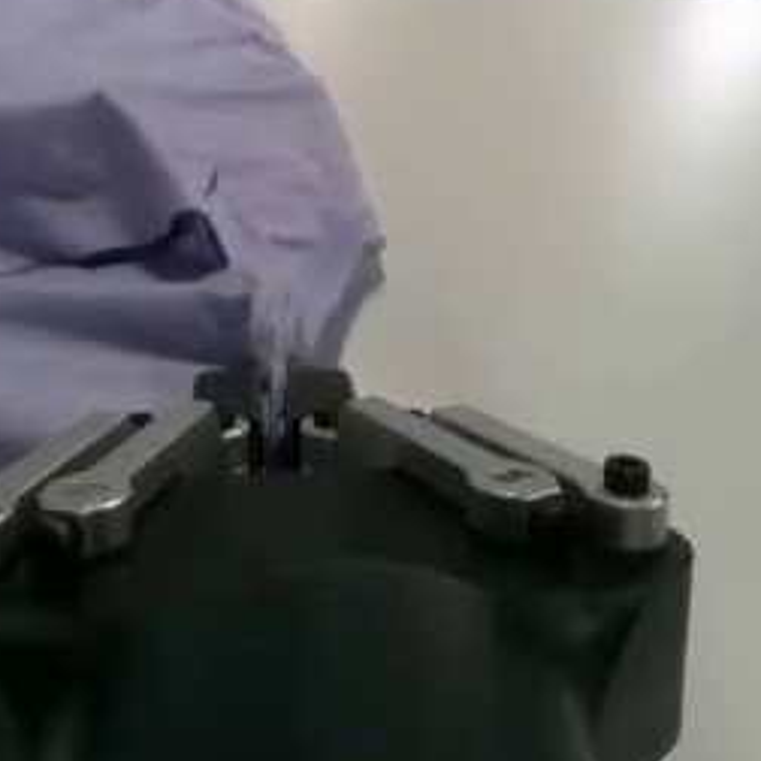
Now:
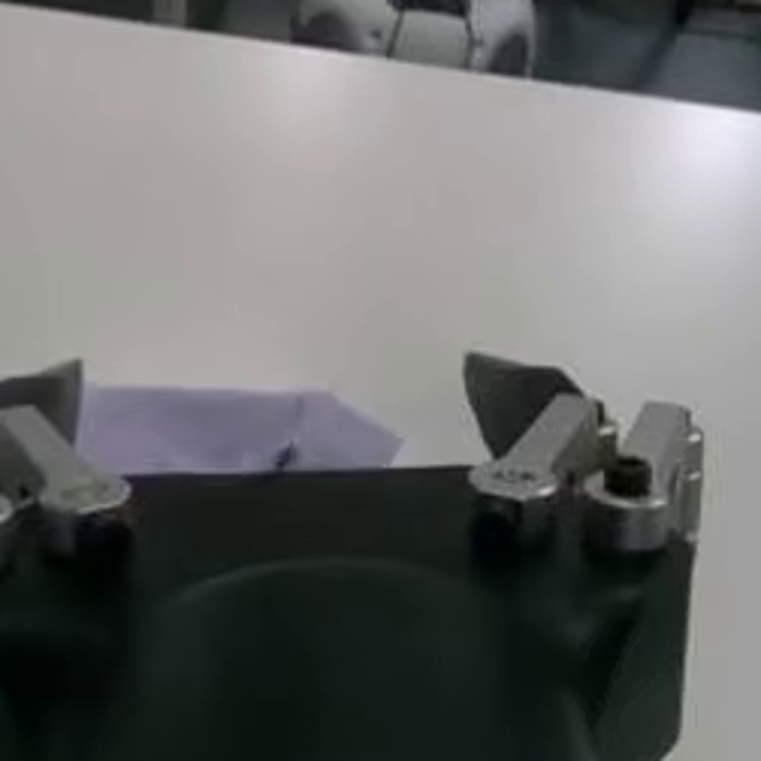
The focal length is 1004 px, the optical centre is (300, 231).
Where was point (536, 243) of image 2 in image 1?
[529, 110]
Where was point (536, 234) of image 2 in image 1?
[529, 102]
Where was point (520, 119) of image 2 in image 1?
out of view
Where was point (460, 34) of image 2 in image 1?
out of view
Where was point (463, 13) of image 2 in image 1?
out of view
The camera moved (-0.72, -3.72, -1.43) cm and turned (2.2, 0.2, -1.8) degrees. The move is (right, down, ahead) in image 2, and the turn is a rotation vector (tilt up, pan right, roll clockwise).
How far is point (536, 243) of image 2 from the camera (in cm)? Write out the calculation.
Same point in image 1: (529, 110)
Lens distortion: small
Corrected for the turn = (529, 110) rotated by (-2.2, -0.2, 1.8) degrees = (528, 156)
Disparity in y = 156 - 243 = -87 px
Pixels from centre = 156 - 231 = -75 px
Depth = (focal length * move down - pixels from centre * move ahead) / disparity = (1004 * (-3.72) - (-75) * (-1.43)) / (-87) = (-3734.88 - 107.25) / (-87) = -3842.13 / (-87) = 44.2 cm
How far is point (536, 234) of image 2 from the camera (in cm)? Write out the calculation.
Same point in image 1: (529, 102)
Lens distortion: small
Corrected for the turn = (529, 102) rotated by (-2.2, -0.2, 1.8) degrees = (528, 148)
Disparity in y = 148 - 234 = -86 px
Pixels from centre = 148 - 231 = -83 px
Depth = (focal length * move down - pixels from centre * move ahead) / disparity = (1004 * (-3.72) - (-83) * (-1.43)) / (-86) = (-3734.88 - 118.69) / (-86) = -3853.57 / (-86) = 44.8 cm
